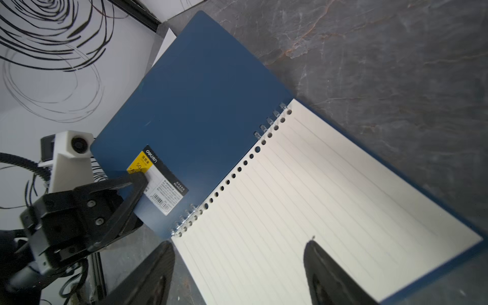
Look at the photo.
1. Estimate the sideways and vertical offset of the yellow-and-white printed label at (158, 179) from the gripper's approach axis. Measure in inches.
The in-plane displacement from the gripper axis to the yellow-and-white printed label at (158, 179) amounts to 3.7 in left and 1.0 in down.
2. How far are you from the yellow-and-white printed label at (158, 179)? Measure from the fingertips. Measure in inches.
My estimate: 5.4 in.
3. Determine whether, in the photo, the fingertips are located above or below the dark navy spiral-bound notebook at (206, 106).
In the photo, the fingertips are below the dark navy spiral-bound notebook at (206, 106).
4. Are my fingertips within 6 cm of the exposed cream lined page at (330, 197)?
Nope.
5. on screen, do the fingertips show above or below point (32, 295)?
The fingertips appear above point (32, 295) in the shot.
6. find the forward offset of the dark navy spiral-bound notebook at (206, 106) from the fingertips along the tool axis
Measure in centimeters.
The dark navy spiral-bound notebook at (206, 106) is 12.7 cm ahead.
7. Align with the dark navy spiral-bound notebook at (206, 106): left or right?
Left, no doubt.
